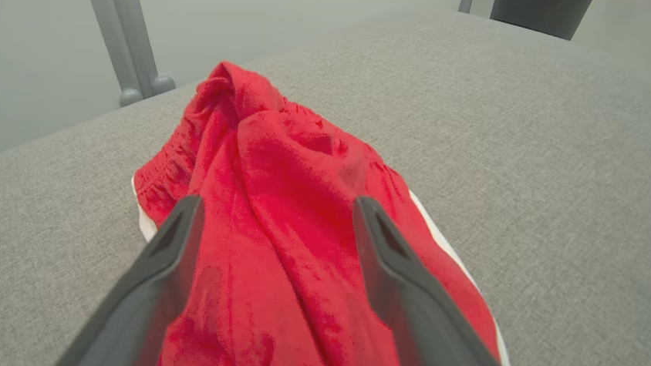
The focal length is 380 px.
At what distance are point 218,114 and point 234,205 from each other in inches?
2.01

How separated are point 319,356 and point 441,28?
1.582 ft

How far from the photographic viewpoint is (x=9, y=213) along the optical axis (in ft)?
0.711

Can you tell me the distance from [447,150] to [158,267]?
9.97 inches

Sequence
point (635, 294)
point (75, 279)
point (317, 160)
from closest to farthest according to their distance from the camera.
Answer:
point (317, 160), point (75, 279), point (635, 294)

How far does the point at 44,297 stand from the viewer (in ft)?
0.569

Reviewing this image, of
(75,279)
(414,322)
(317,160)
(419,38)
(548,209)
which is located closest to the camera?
(414,322)

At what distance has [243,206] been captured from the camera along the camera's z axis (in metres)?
0.142

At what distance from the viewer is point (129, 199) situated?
9.06 inches

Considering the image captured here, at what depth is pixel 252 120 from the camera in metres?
0.149

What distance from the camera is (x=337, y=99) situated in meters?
0.339

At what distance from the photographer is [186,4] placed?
60.5cm

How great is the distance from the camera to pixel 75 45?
506mm

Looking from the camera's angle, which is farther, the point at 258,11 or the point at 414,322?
the point at 258,11

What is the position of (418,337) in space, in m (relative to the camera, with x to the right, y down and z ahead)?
(0.016, 0.027, 0.069)

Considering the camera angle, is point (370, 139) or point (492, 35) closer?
point (370, 139)

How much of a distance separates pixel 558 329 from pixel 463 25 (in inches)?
16.63

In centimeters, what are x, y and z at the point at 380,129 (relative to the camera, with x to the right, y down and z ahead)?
(4.2, -4.2, 30.5)

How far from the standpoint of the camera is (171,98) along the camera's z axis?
35.8cm

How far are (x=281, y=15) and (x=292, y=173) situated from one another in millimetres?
701

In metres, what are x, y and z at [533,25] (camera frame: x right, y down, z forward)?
(0.578, -0.445, 1.151)

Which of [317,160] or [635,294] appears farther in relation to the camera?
[635,294]

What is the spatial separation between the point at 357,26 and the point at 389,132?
28.6cm
